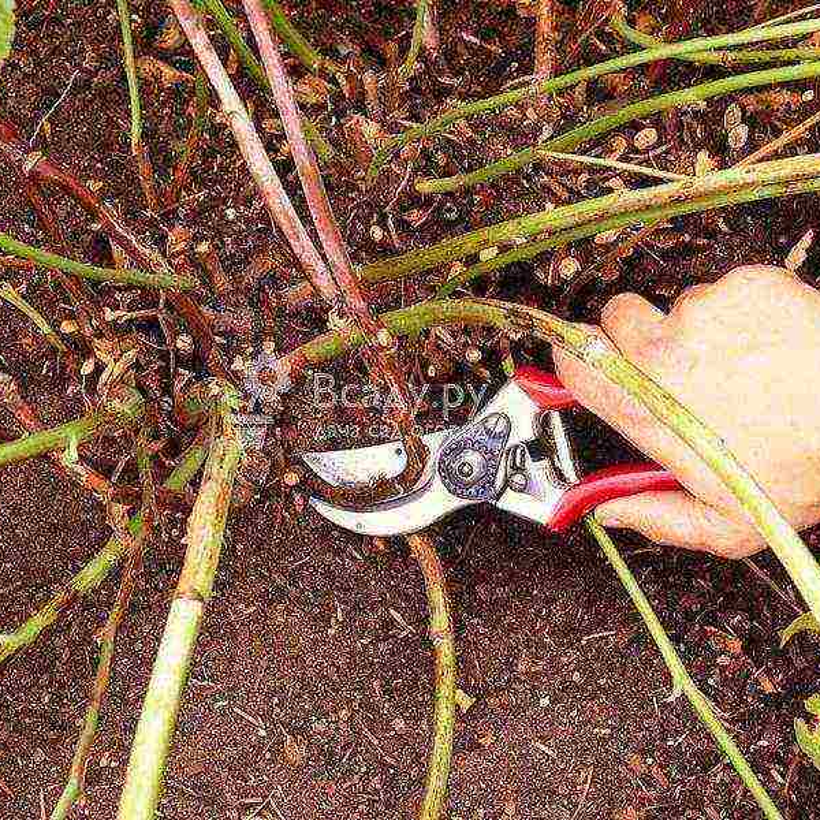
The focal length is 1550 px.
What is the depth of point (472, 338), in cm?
68.2
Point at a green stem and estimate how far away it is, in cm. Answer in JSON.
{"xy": [397, 327], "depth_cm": 60.1}
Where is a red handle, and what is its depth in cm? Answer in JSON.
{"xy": [608, 491], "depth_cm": 62.1}
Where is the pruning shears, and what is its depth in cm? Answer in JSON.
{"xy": [488, 468], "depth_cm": 62.7}
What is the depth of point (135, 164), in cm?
68.9
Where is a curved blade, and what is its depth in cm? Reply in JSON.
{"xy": [397, 511], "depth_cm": 64.0}
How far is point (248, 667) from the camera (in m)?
0.679
